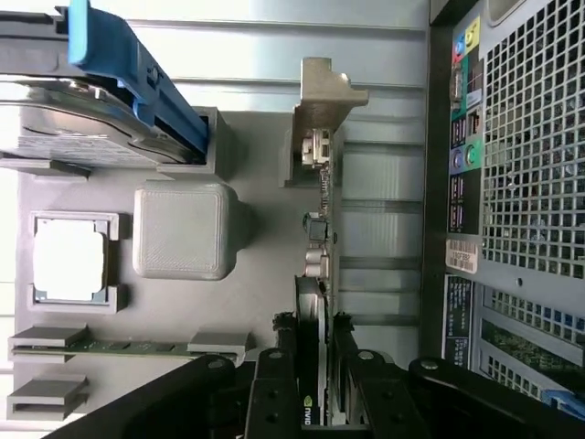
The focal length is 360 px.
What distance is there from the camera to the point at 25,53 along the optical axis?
0.092 m

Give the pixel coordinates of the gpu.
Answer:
[315,230]

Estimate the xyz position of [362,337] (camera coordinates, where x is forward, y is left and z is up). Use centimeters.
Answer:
(24.7, -4.9, -7.8)

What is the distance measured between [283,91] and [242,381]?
0.200 metres

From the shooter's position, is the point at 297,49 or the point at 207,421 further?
the point at 297,49

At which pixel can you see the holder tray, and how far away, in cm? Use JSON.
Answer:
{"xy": [260, 284], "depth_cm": 24.3}

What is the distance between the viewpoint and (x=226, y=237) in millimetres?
104

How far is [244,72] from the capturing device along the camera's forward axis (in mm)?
247

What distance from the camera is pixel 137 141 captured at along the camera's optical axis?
5.73 inches

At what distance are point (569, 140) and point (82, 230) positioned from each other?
257 millimetres

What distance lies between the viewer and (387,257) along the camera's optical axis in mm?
248

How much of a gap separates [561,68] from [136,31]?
0.817 feet

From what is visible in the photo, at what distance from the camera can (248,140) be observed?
0.796ft

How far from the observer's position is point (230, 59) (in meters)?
0.247

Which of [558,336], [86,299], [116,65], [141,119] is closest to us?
[116,65]

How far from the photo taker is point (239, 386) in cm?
9.8

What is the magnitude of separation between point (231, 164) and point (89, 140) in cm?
10.3

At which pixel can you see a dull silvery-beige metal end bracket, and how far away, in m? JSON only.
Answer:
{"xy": [322, 101], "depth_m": 0.125}

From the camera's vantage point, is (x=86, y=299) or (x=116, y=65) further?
(x=86, y=299)

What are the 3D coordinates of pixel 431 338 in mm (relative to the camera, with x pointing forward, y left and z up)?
(235, -92, -75)
